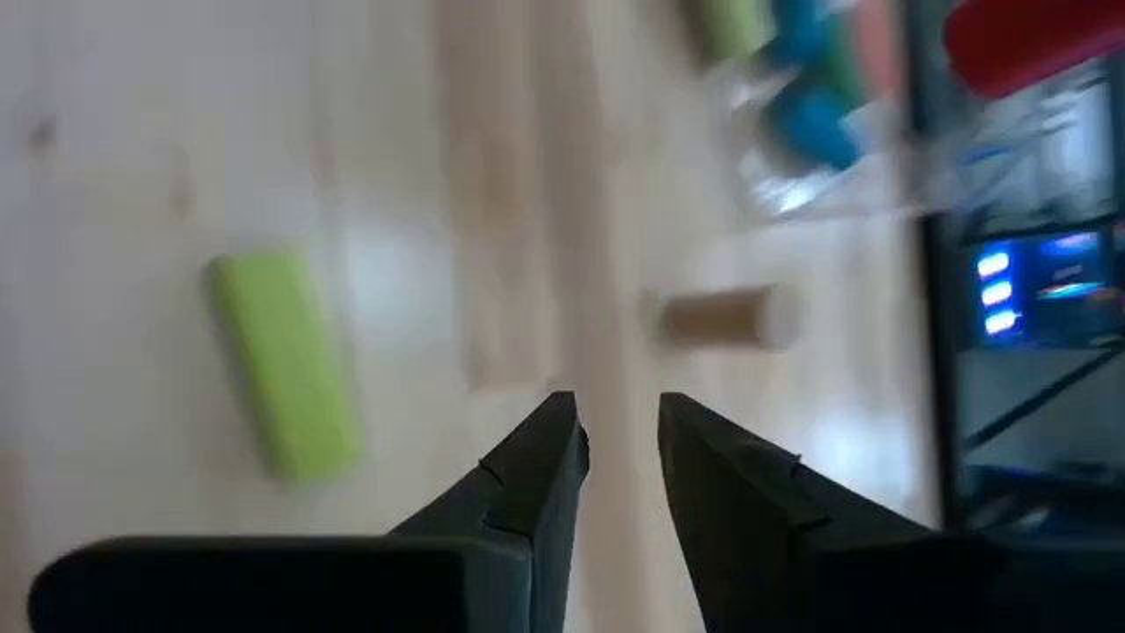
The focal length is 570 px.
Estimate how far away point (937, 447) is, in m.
0.472
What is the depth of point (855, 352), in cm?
40.3
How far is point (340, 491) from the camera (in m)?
0.203
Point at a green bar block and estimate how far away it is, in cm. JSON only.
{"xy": [264, 289], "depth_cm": 17.8}
